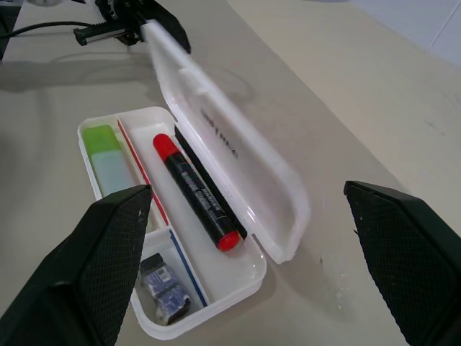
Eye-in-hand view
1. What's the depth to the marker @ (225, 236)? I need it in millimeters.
That's 200 mm.
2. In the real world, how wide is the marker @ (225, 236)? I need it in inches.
Around 0.7 in across.
